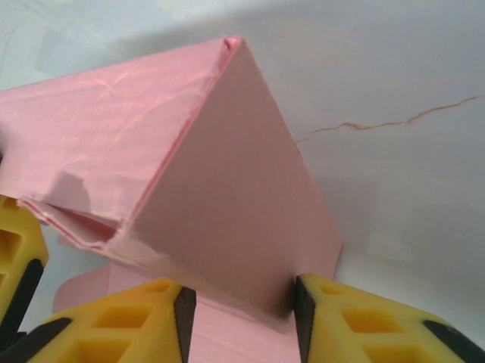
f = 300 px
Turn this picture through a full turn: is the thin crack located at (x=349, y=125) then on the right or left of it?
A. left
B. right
B
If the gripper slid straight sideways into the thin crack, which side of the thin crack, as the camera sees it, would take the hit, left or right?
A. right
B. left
B
